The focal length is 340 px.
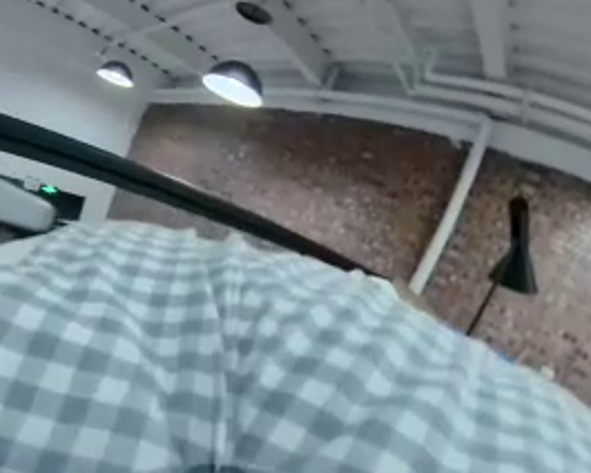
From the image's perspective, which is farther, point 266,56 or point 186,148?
point 186,148

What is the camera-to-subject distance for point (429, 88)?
2833 millimetres

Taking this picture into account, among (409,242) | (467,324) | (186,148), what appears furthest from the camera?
(186,148)

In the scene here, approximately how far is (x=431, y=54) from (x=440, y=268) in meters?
1.754

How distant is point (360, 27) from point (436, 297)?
2.464 meters

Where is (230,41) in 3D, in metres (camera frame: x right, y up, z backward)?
(-0.718, 2.508, -4.088)

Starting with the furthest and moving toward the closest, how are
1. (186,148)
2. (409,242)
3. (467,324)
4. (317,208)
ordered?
(186,148) > (317,208) > (409,242) > (467,324)

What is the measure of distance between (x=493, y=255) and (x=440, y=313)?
2.050ft

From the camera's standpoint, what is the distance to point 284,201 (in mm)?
3840

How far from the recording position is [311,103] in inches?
153.43

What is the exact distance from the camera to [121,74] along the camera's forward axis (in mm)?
4130

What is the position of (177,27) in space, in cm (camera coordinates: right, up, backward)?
(-141.9, 283.9, -408.8)

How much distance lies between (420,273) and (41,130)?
2.702 m

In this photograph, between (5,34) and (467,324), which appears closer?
(467,324)

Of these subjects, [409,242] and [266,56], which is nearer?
[409,242]

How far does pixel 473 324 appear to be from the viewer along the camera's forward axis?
76.0 centimetres

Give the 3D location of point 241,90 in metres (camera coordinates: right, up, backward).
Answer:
(-0.398, 1.202, -2.708)

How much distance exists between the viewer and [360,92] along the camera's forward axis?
12.148ft

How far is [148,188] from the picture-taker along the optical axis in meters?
0.882

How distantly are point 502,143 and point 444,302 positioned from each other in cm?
139.3

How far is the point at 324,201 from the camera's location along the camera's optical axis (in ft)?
11.726

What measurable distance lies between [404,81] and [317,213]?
147.4 centimetres

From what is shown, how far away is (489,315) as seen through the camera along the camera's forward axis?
2512mm
